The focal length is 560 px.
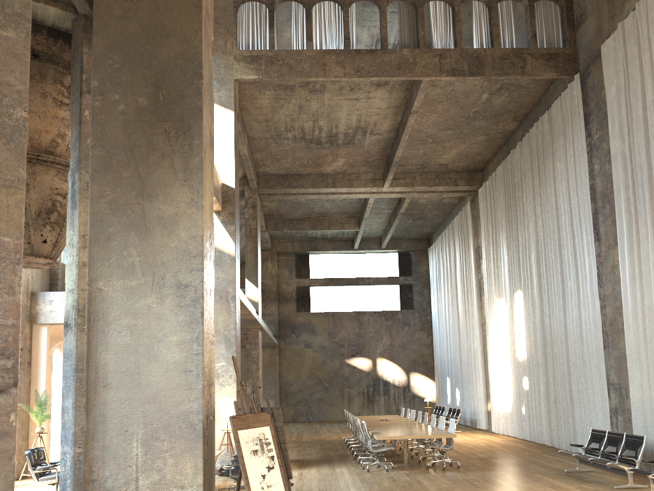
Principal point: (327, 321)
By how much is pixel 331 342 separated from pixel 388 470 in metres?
17.6

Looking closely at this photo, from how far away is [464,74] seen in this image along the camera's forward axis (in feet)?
42.5

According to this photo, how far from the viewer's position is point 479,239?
68.5ft

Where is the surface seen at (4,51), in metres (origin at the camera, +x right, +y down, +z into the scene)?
(-2.76, -2.31, 4.80)

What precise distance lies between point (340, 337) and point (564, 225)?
54.4ft

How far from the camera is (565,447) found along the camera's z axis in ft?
45.2

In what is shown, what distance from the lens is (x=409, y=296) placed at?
29392 mm

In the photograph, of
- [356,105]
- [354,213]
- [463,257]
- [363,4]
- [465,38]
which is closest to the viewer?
[356,105]

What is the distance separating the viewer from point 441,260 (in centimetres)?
2597

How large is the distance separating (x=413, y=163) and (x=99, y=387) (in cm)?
1635

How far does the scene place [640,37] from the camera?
10331mm

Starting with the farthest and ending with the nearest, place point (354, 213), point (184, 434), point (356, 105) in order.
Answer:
point (354, 213)
point (356, 105)
point (184, 434)

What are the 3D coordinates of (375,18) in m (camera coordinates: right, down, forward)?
(1.57, -9.86, 18.26)

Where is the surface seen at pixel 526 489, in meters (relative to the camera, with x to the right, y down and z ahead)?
(3.31, 2.78, 9.31)

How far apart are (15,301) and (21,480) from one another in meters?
8.71

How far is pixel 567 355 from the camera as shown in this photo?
44.3 feet

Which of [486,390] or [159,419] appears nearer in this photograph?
[159,419]

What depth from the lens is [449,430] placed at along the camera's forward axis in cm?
1210

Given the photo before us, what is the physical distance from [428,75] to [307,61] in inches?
110

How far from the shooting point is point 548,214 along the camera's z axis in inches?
570

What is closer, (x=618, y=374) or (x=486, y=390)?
(x=618, y=374)

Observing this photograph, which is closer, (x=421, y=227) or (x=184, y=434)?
(x=184, y=434)

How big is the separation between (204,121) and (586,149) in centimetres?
1033
